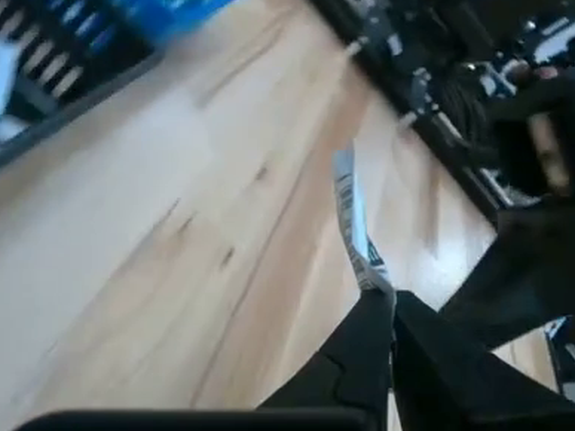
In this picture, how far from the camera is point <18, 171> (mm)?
About 197 millimetres
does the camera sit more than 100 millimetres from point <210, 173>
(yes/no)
Yes
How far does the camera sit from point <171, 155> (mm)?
About 261 millimetres
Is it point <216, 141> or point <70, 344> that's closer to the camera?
Point <70, 344>
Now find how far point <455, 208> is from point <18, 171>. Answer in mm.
About 473 millimetres
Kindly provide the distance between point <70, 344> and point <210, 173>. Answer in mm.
About 126 millimetres
